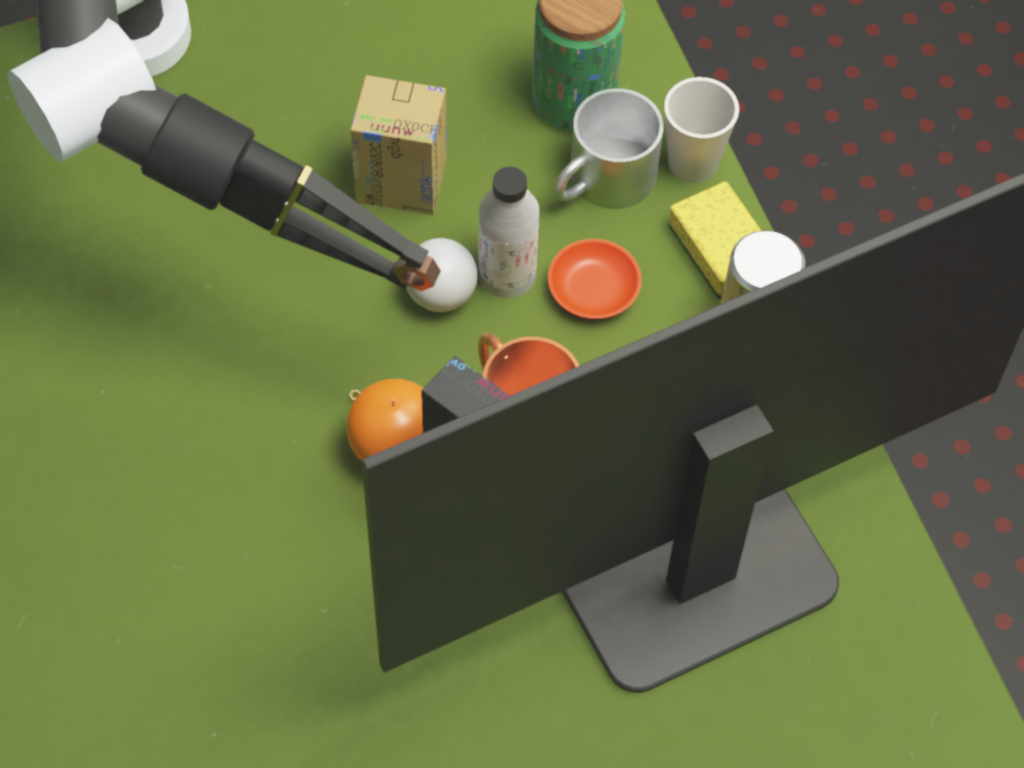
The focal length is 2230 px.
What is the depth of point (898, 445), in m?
2.781
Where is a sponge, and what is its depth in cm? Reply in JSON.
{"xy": [711, 231], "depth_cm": 206.0}
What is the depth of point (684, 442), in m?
1.689
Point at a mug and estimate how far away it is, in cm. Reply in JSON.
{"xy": [613, 150], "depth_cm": 213.9}
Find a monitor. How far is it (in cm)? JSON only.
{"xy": [693, 454], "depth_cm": 169.9}
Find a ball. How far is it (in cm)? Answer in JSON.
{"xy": [451, 277], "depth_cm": 200.1}
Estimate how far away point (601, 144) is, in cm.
214.2
